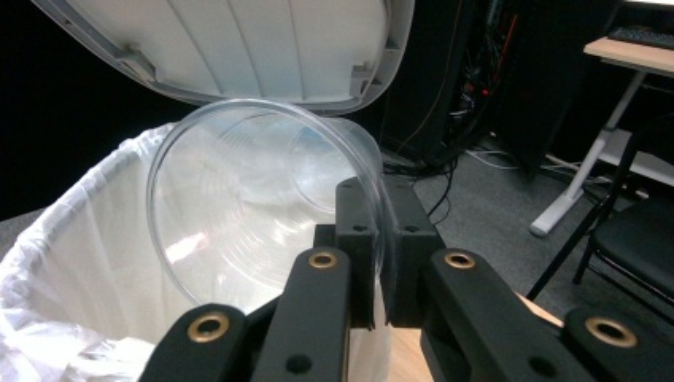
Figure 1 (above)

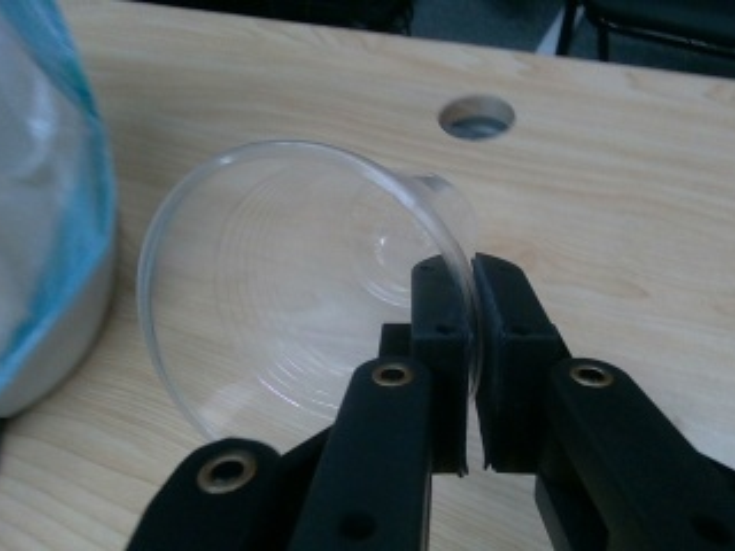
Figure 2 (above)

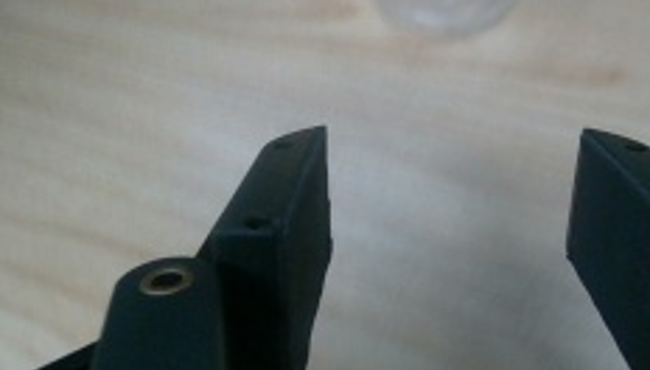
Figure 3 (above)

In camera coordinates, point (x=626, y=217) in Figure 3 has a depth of 8cm.
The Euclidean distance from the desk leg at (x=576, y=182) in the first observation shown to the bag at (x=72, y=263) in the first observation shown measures 188cm.
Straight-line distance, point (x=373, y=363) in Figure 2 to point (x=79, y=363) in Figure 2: 22cm.
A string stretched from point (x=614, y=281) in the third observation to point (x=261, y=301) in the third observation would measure 5cm.
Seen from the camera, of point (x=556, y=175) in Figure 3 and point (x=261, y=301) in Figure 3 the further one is point (x=556, y=175) in Figure 3.
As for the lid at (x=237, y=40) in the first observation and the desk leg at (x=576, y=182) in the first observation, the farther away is the desk leg.
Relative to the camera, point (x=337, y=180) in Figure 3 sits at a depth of 17cm.
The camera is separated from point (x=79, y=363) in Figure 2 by 25cm.
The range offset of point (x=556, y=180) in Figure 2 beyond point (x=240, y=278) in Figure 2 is 11cm.
